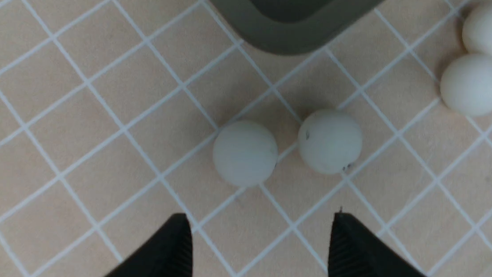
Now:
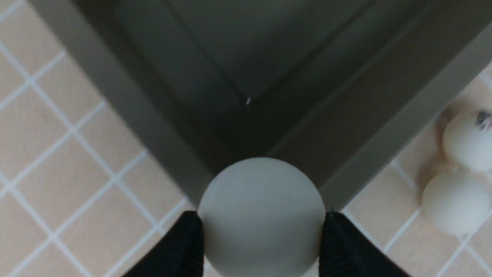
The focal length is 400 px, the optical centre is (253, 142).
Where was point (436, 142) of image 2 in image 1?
[457, 37]
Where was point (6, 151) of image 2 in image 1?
[51, 8]
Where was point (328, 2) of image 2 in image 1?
out of view
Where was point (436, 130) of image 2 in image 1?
[456, 27]
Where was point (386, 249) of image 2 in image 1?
[402, 132]
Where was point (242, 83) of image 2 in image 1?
out of view
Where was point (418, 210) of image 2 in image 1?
[436, 99]
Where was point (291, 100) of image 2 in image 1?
out of view
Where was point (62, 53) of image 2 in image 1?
out of view
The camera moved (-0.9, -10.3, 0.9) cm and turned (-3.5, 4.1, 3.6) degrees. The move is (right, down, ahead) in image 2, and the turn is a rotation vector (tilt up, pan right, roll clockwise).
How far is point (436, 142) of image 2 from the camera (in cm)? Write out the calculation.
In image 1: (457, 37)
Lens distortion: small
With the camera's turn undone = (457, 37) rotated by (3.5, -4.1, -3.6) degrees = (418, 3)
Disparity in y = 3 - 142 = -139 px
Pixels from centre = 3 - 142 = -139 px
Depth = (focal length · move down - pixels from centre · move ahead) / disparity = (400 · (-10.3) - (-139) · 0.9) / (-139) = (-4120 - (-125.1)) / (-139) = -3994.9 / (-139) = 28.7 cm
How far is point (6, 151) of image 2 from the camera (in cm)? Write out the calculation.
In image 1: (51, 8)
Lens distortion: small
With the camera's turn undone = (51, 8) rotated by (3.5, -4.1, -3.6) degrees = (-1, -11)
Disparity in y = -11 - 151 = -162 px
Pixels from centre = -11 - 142 = -153 px
Depth = (focal length · move down - pixels from centre · move ahead) / disparity = (400 · (-10.3) - (-153) · 0.9) / (-162) = (-4120 - (-137.7)) / (-162) = -3982.3 / (-162) = 24.6 cm
